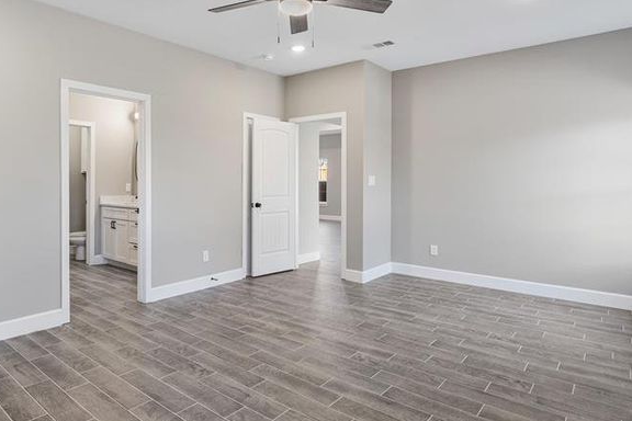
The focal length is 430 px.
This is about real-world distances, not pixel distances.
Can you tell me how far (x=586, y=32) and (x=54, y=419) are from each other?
5679 millimetres

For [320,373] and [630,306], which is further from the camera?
[630,306]

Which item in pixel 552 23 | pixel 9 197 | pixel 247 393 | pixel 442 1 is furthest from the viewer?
pixel 552 23

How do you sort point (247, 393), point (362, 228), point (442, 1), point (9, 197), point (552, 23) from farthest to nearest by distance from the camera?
point (362, 228) → point (552, 23) → point (442, 1) → point (9, 197) → point (247, 393)

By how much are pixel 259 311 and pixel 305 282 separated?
54.0 inches

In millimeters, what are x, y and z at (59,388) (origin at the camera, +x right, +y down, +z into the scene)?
(-1594, 1107, 2531)

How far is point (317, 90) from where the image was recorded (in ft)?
19.4

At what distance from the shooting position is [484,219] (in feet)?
18.5

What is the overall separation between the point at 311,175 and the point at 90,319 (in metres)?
4.16

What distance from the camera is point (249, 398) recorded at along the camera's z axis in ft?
8.52

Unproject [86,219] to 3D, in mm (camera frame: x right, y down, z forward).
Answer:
(-3594, 148, 6287)

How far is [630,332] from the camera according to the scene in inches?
165

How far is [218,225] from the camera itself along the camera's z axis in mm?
5228

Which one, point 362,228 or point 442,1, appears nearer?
point 442,1

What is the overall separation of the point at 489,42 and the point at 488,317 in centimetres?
292

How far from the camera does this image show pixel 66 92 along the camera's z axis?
11.6 feet

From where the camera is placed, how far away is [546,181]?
5.24m

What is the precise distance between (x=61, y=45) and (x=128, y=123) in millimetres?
3002

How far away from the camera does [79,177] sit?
251 inches

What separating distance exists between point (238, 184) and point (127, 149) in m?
2.25

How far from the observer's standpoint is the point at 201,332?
143 inches

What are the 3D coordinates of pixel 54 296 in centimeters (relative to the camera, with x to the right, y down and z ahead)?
(-231, 76, 354)
